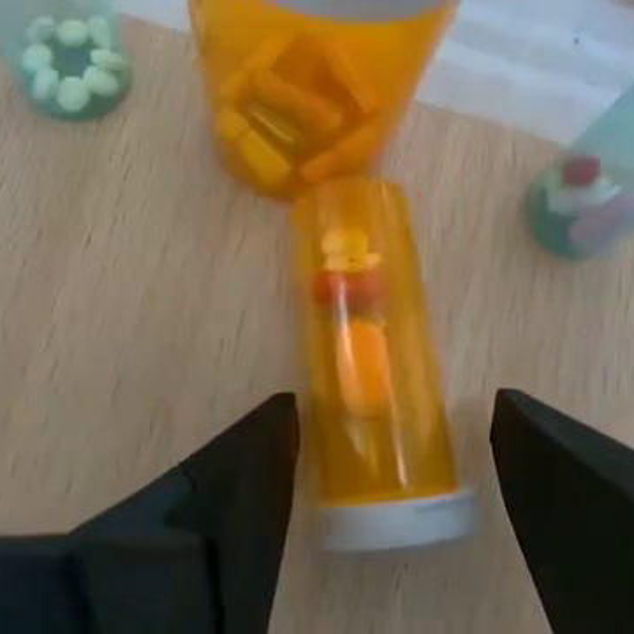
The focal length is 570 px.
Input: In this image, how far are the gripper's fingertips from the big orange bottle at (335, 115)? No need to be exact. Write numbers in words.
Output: Six centimetres
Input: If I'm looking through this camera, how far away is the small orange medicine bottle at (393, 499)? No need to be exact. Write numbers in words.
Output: Nine centimetres
